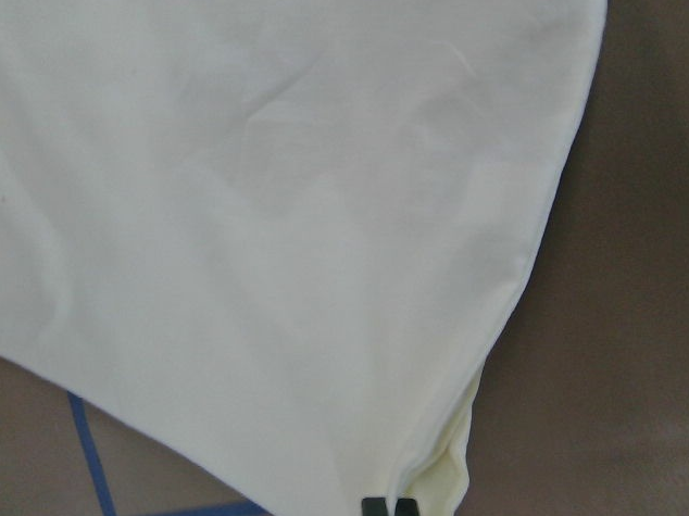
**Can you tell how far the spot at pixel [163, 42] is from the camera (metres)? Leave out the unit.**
0.273

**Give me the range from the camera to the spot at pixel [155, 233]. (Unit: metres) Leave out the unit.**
0.281

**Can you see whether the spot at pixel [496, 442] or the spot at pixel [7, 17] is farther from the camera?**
spot at pixel [7, 17]

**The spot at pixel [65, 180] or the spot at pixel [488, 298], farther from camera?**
spot at pixel [65, 180]

